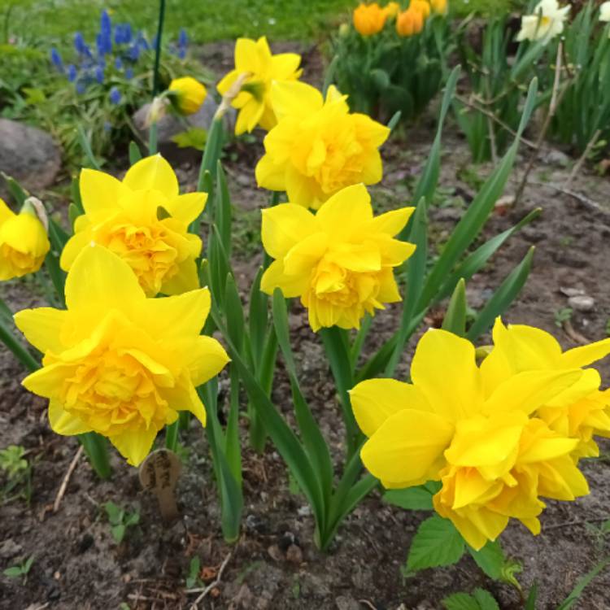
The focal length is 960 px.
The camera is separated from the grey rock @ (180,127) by 138.1 cm.
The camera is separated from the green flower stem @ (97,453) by 75.2 cm.
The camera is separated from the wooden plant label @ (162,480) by 69.3 cm.
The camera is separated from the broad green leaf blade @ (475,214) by 73.9 cm.
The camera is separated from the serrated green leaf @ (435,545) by 64.4 cm.
